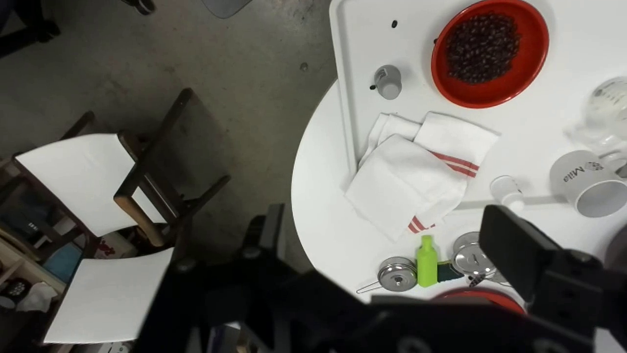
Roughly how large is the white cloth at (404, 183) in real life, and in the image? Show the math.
True size ≈ 25.6 cm
Edges: (378, 228), (445, 115)
Size in pixels = √((445 - 378)² + (228 - 115)²) = 131 px
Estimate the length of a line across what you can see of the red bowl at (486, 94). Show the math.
True size ≈ 16.6 cm
Edges: (432, 54), (546, 54)
Size in pixels = 546 - 432 = 114 px
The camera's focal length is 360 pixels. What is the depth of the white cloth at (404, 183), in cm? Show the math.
Distance from the camera = focal length × true size / size in pixels = 360 × 25.6 / 131 = 70.4 cm
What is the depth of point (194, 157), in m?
1.69
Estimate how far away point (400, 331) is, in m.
0.08
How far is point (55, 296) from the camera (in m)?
1.46
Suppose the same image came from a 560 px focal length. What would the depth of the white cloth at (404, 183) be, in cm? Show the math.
Distance from the camera = focal length × true size / size in pixels = 560 × 25.6 / 131 = 109.4 cm
